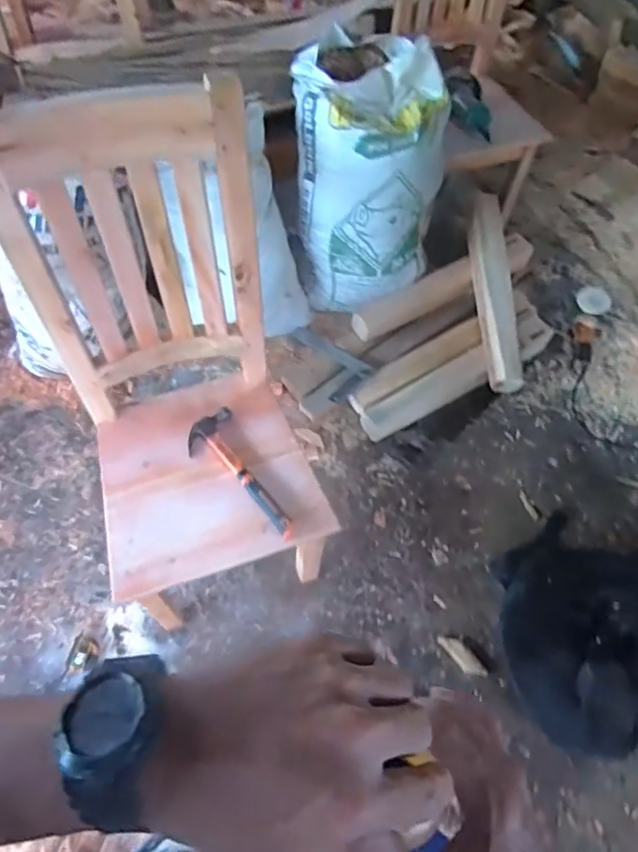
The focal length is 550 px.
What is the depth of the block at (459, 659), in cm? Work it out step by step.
Endpoints: (444, 636), (481, 676)
True size ≈ 13.8 cm
Apparent size = √((481 − 444)² + (676 − 636)²) = 54 px
Distance = focal length × true size / apparent size = 550 × 13.8 / 54 = 140.6 cm
